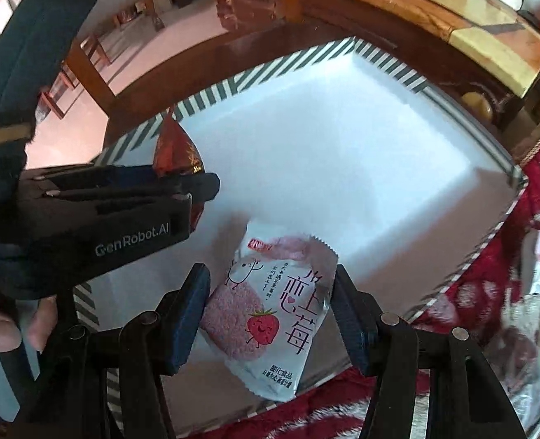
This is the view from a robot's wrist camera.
Depth estimate for the white-and-pink pouch located at [275, 311], please. I need it in mm. 103
What depth does the camera see point [72, 90] at in mm? 1240
Depth of point [295, 331] from the viewer in mm? 99
What is the distance between the camera and point [458, 265] in mm? 132
Depth of point [104, 240] from the viewer in mm? 65
I'm trying to figure out if point [95, 336] or point [451, 251] is closer to the camera. Which? point [95, 336]
